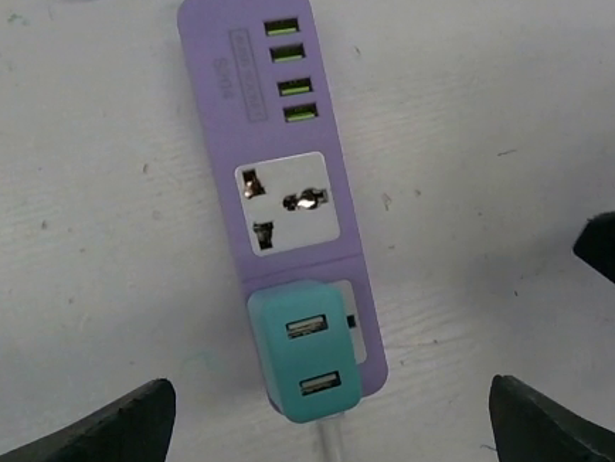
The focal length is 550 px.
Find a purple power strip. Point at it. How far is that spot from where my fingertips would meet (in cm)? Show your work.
Where the fingertips would meet: pixel (332, 386), depth ≈ 14.8 cm
Purple power strip: pixel (272, 163), depth ≈ 20.2 cm
Ahead = object depth − fingertip depth = 20.2 − 14.8 = 5.4 cm
Right of the fingertips ≈ -2.5 cm
Down from the fingertips ≈ -7.3 cm
Straight-line distance = √(ahead² + right² + down²) = √(5.4² + (-2.5)² + (-7.3)²) = 9.4 cm
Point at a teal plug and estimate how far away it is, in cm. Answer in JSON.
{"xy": [308, 352], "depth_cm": 16.6}
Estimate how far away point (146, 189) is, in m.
0.221
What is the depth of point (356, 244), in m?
0.213
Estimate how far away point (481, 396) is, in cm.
26.5
